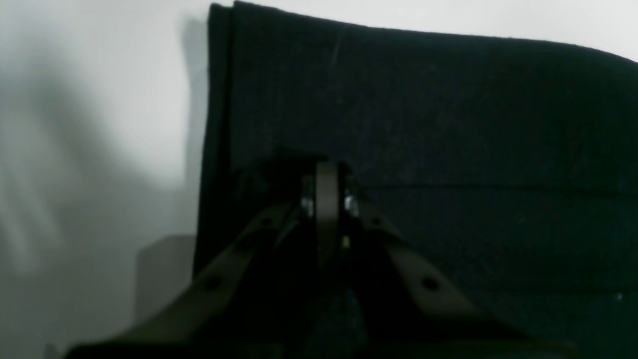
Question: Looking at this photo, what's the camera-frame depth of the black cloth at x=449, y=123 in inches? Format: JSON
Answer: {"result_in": 5.1}

